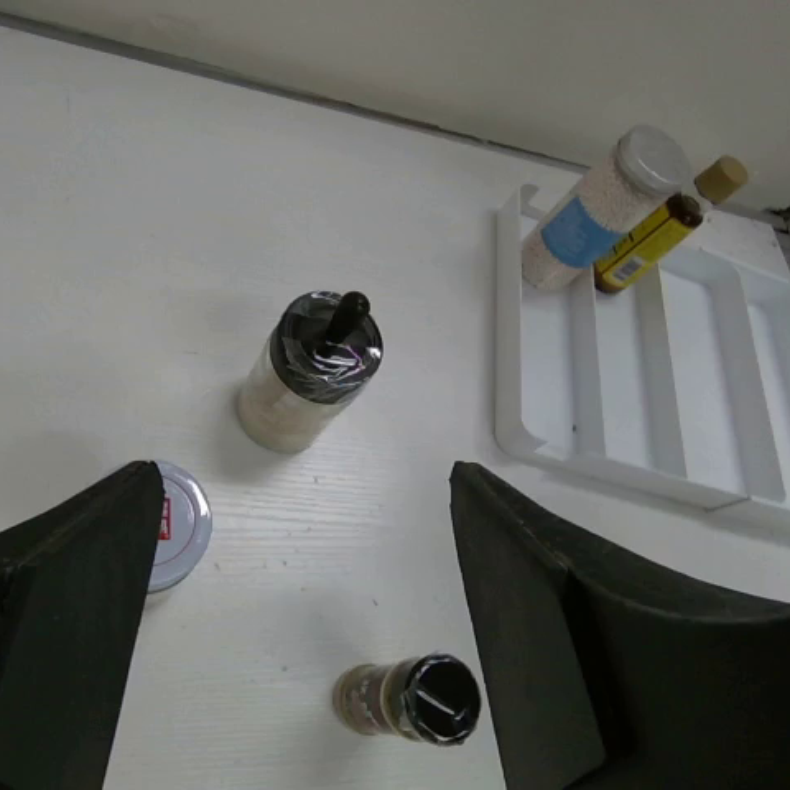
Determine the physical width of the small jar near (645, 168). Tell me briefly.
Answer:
Close to 5.6 cm.
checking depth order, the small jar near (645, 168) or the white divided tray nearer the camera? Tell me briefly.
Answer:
Closer: the small jar
